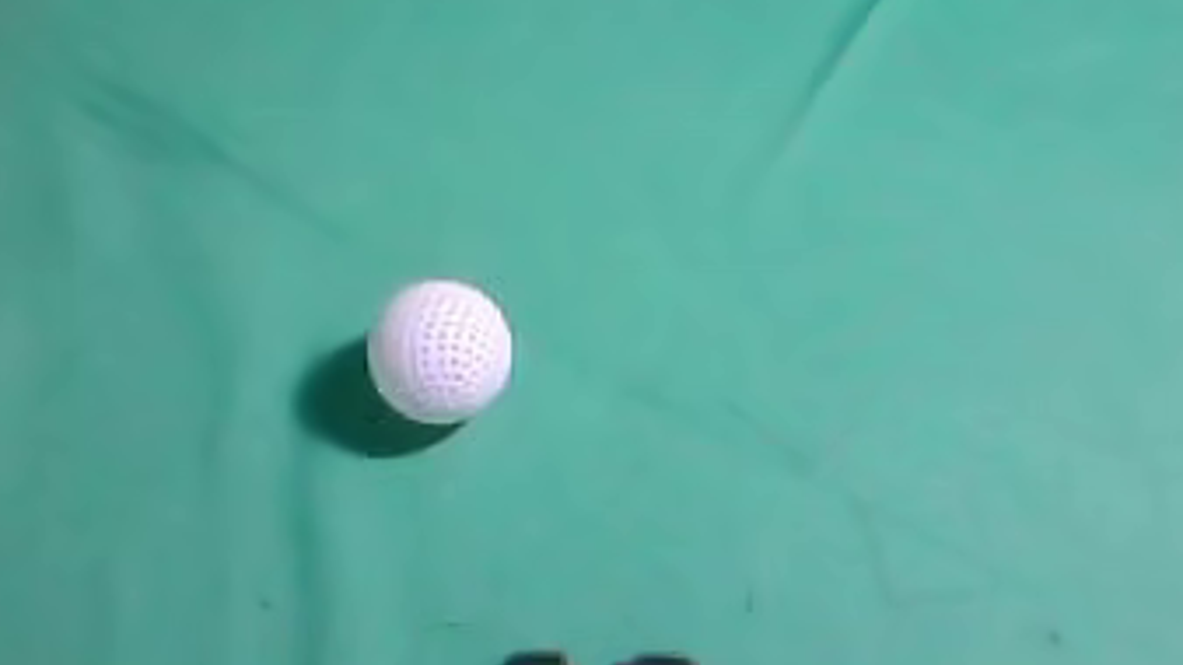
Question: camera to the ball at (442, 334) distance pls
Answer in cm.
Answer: 46.8 cm

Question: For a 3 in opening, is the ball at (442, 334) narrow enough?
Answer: Yes

